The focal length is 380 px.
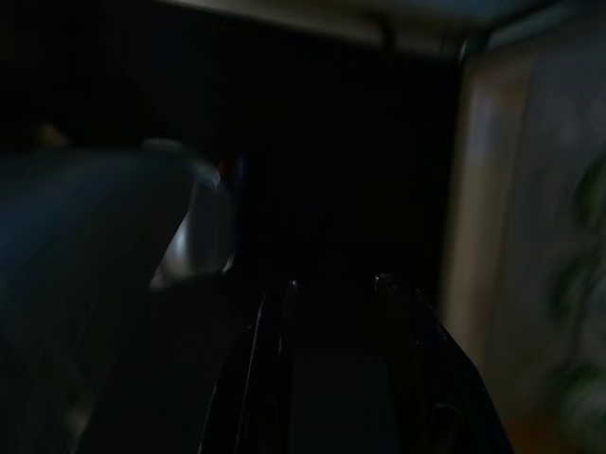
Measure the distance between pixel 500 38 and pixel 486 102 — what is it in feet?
0.261

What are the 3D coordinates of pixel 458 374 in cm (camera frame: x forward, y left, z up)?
(7.1, -2.9, -2.8)

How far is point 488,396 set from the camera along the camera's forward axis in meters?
0.068

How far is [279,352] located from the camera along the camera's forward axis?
74mm

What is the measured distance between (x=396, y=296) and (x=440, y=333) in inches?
0.55

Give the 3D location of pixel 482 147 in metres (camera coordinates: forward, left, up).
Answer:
(0.530, -0.248, 0.103)

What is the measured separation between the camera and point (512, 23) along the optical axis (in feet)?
1.586

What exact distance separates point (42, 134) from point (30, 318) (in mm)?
586

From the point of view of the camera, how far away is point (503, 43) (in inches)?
18.92

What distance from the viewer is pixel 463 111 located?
578 millimetres

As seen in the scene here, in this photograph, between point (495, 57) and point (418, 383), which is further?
point (495, 57)

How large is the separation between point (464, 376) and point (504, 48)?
522 mm

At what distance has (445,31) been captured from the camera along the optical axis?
1.927 feet

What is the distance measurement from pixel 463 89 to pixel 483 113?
7.8 cm

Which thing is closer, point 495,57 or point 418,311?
point 418,311

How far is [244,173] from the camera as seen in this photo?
621mm

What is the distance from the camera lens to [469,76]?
0.563 meters

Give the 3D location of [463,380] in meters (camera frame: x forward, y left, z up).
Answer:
(0.070, -0.029, -0.029)

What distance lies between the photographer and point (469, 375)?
7.1 centimetres

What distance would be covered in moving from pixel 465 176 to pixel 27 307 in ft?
1.836
